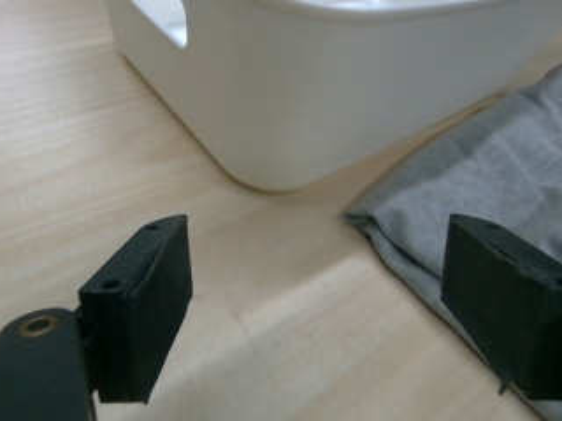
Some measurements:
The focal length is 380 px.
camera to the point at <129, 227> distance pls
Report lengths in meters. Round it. ~0.17m
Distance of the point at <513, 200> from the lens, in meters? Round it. ~0.19m
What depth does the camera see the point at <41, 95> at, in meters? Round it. ~0.21m
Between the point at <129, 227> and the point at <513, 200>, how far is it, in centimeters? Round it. ~19cm
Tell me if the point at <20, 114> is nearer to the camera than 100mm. No
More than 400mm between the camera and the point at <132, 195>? No
